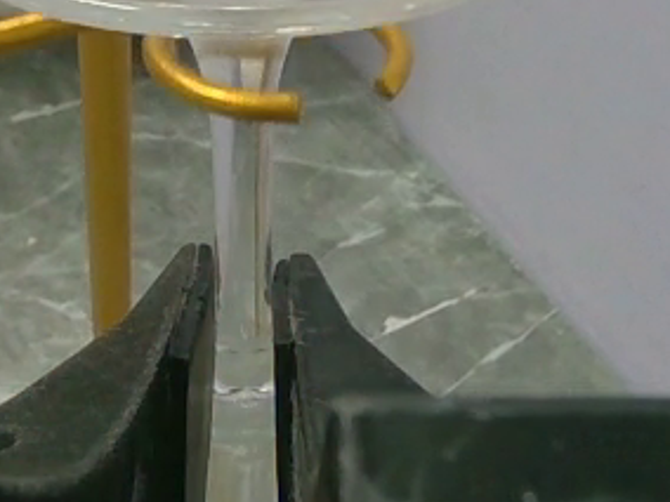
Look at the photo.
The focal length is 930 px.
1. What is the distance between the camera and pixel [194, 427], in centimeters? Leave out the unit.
11.2
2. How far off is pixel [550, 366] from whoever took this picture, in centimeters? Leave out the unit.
50.9
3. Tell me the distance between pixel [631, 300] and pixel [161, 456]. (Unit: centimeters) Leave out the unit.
43.5
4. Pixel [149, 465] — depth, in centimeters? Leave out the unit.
8.0
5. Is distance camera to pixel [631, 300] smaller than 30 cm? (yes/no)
no
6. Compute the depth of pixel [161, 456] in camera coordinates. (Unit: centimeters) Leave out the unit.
8.8
